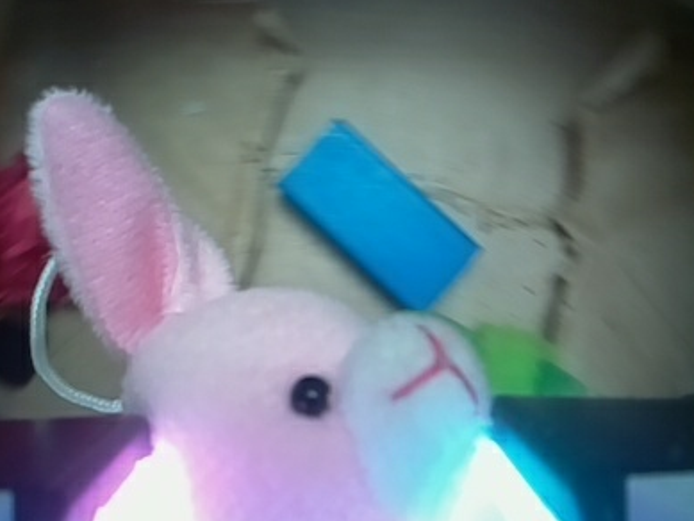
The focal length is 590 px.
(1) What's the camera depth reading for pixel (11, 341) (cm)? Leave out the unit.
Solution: 19.4
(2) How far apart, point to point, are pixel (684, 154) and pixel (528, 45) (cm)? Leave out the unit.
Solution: 6.3
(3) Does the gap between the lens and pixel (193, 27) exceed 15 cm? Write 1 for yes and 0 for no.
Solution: 1
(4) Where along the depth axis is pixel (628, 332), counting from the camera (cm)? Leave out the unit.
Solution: 19.5
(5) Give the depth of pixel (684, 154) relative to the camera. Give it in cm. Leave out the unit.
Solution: 20.0
